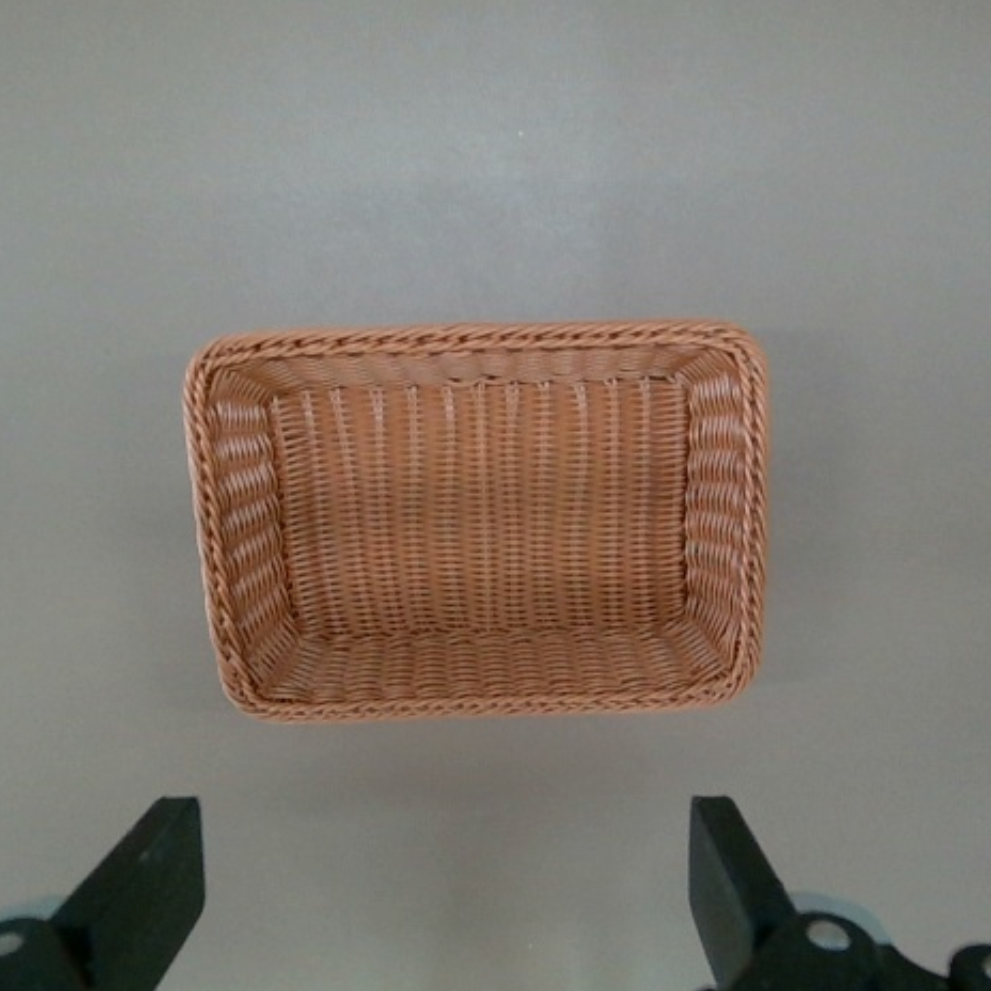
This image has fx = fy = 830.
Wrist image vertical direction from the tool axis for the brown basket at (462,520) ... Up.
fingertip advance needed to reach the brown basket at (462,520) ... 0.39m.
